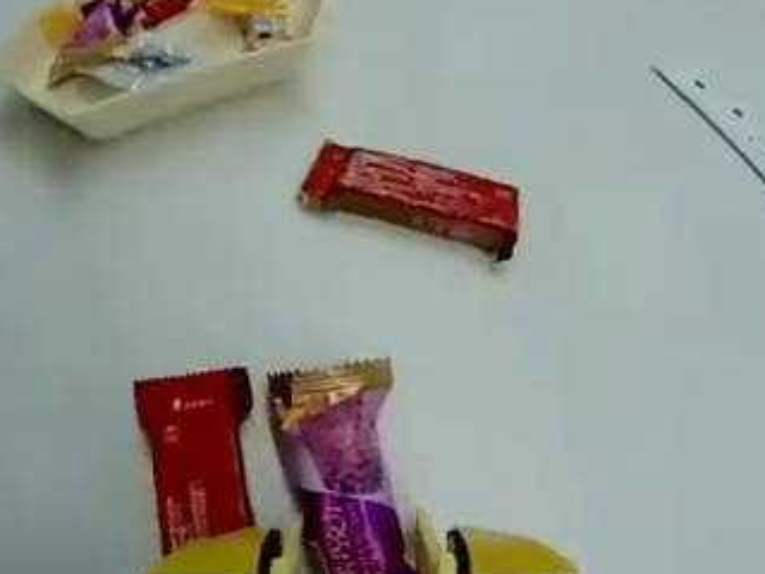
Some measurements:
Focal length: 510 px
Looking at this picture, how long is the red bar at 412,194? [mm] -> 86 mm
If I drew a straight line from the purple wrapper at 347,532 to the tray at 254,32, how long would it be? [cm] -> 24.6 cm
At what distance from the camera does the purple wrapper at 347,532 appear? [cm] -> 12.4 cm
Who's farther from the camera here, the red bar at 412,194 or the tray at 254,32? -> the tray
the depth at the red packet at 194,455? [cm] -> 13.7 cm
